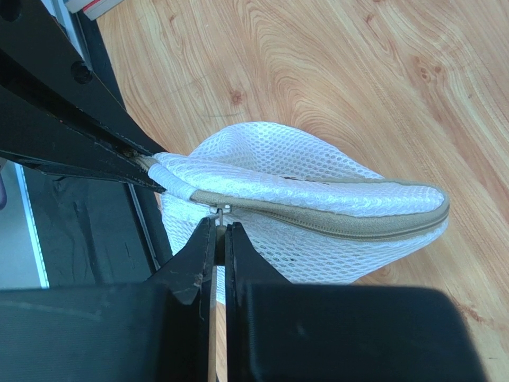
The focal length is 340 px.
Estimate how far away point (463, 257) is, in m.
0.26
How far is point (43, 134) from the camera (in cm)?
11.8
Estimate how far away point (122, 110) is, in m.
0.14
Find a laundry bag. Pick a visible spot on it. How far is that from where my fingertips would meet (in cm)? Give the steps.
Where the fingertips would meet: pixel (222, 229), depth ≈ 14.9 cm
Laundry bag: pixel (333, 219), depth ≈ 13.8 cm
Forward = object depth - fingertip depth = 13.8 - 14.9 = -1.1 cm
Right of the fingertips ≈ 4.5 cm
Down from the fingertips ≈ -0.5 cm
Distance = √(forward² + right² + down²) = √((-1.1)² + 4.5² + (-0.5)²) = 4.7 cm
